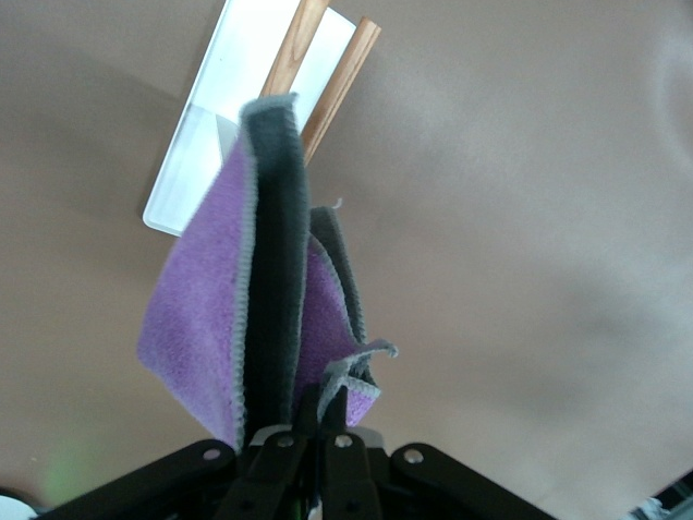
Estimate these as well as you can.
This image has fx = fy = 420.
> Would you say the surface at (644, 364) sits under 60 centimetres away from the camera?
no
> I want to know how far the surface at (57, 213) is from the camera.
approximately 37.5 centimetres
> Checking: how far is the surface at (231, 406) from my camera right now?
approximately 17.2 centimetres
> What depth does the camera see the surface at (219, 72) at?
approximately 35.0 centimetres
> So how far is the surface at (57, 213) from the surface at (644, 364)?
approximately 99.7 centimetres
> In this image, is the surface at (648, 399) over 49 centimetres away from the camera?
yes
